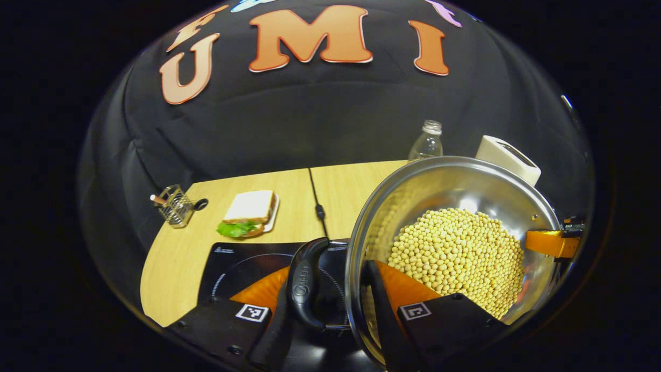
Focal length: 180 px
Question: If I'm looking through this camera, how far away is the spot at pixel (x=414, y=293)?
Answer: 7.5 cm from the camera.

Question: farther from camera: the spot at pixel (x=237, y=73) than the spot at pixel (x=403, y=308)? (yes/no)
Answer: yes

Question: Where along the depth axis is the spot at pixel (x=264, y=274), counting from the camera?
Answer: I'd say 21.4 cm.

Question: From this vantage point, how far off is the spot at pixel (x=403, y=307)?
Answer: Around 6.0 cm.

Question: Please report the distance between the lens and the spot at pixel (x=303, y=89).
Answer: 39.1 cm or so.

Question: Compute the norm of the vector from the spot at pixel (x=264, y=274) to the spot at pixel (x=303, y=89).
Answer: It comes to 48.2 cm.

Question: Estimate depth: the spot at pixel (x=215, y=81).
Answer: 31.6 cm or so.

